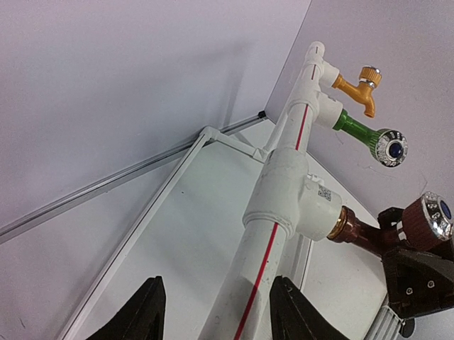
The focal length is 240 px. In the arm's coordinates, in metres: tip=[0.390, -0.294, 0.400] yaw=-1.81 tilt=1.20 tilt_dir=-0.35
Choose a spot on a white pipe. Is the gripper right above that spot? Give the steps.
White pipe: pixel (240, 304)
Where the gripper would land: (212, 294)
Offset right in the picture ≈ 0.012 m
Offset up in the picture ≈ -0.005 m
Picture right, in the arm's axes = (cos(yaw), sin(yaw)) = (cos(-1.81), sin(-1.81)) = (-0.237, -0.972)
Picture up, in the arm's axes = (-sin(yaw), cos(yaw)) = (0.972, -0.237)
Move = offset right · picture right + offset up · picture up = 0.012 · (-0.237, -0.972) + (-0.005) · (0.972, -0.237) = (-0.008, -0.010) m
New position = tip + move = (0.390, -0.294) + (-0.008, -0.010) = (0.382, -0.304) m
Distance to move = √((-0.008)² + (-0.010)²) = 0.013 m
Lined up (within 0.02 m)? 0.013 < 0.02, so yes
